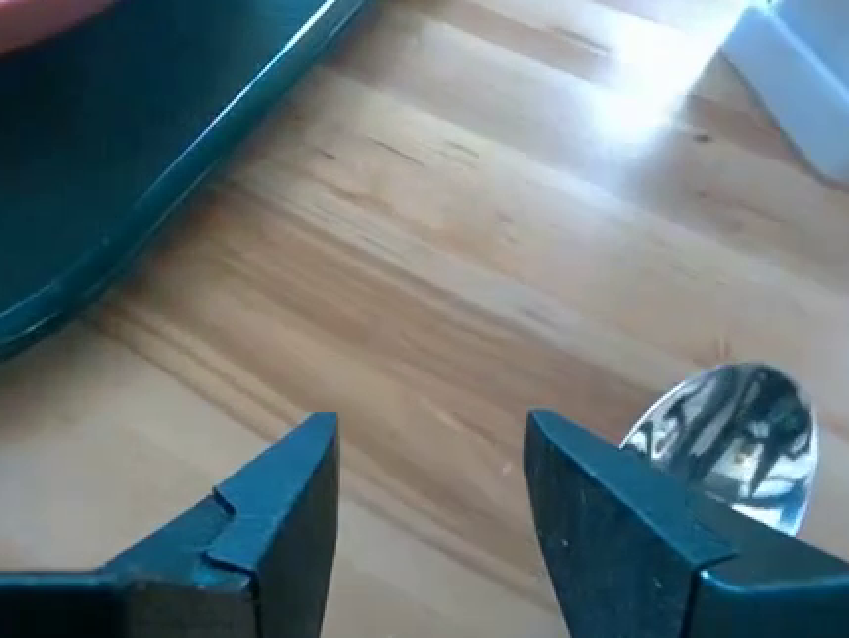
Distance of the spoon located at (721, 434) from the gripper fingertips? A rough figure will do.
=> approx. 8 cm
